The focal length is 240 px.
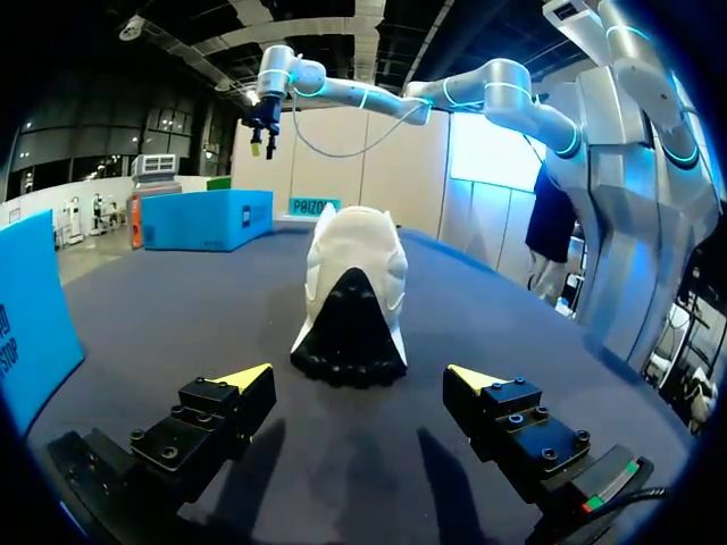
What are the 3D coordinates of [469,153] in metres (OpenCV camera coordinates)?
(0.924, -1.063, 1.711)

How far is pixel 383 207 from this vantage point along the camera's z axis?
90.34 inches

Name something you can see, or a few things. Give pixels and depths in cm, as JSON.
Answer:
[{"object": "shoe", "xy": [350, 308], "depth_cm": 14.5}]

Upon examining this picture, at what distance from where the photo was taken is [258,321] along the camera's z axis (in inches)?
9.20

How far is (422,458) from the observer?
0.349ft

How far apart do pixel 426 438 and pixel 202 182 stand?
19.176 feet

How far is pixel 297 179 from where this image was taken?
7.770 ft

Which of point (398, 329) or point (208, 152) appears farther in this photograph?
point (208, 152)

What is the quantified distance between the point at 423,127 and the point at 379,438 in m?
2.459

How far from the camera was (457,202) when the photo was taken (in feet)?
6.986

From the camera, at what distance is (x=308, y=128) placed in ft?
7.128

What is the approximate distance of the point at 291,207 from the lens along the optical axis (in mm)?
1827

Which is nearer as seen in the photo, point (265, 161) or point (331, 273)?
point (331, 273)

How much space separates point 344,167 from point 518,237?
198.1 centimetres

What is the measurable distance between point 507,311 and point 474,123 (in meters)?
2.033

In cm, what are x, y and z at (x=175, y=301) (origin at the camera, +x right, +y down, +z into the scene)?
(-24.0, 3.0, 24.1)

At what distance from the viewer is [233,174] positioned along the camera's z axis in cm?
244.9
